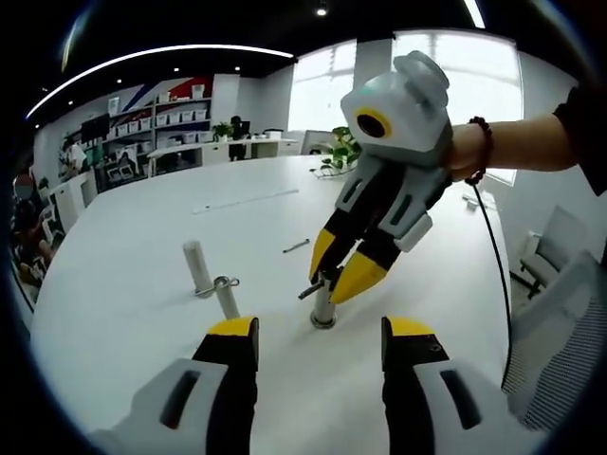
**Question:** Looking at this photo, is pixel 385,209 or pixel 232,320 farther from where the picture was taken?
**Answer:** pixel 385,209

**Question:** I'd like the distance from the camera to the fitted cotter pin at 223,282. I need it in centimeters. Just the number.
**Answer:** 14.1

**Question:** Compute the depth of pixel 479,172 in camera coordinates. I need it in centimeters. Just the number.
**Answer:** 14.5

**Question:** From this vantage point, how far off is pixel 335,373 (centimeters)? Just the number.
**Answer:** 13.9

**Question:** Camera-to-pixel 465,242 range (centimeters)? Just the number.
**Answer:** 37.8

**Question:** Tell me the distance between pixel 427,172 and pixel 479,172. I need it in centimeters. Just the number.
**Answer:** 8.2

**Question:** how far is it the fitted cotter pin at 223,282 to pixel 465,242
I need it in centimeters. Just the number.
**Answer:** 48.5

